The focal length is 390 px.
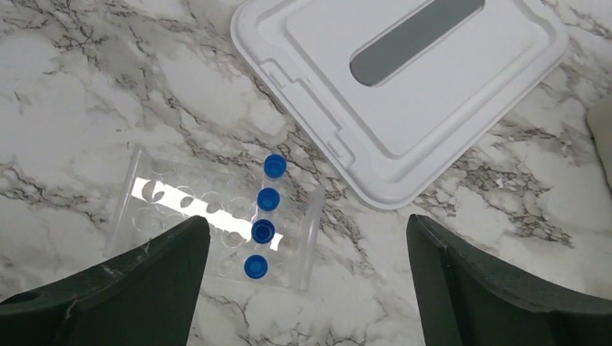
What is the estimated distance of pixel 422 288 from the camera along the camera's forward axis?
0.411 ft

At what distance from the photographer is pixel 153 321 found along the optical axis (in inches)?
3.94

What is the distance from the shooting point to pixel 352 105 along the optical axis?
1.058 ft

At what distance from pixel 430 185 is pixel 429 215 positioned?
2.6 centimetres

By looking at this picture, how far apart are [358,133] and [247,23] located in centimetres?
12.7

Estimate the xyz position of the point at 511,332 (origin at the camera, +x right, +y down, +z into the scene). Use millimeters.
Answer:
(36, 28, 66)

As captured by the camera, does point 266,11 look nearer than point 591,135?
Yes

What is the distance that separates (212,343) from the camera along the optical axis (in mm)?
280

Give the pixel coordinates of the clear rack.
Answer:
[214,219]

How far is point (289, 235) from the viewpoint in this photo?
0.306 metres

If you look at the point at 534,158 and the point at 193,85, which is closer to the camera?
the point at 193,85

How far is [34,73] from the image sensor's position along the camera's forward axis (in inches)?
11.88

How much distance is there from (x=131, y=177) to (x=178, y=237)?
0.200 meters

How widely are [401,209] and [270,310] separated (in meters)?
0.133

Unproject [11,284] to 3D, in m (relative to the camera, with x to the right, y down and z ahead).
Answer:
(-0.194, 0.074, 0.268)

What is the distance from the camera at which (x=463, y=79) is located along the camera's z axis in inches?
13.70

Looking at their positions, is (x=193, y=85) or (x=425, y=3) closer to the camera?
(x=193, y=85)

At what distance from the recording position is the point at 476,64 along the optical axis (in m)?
0.354
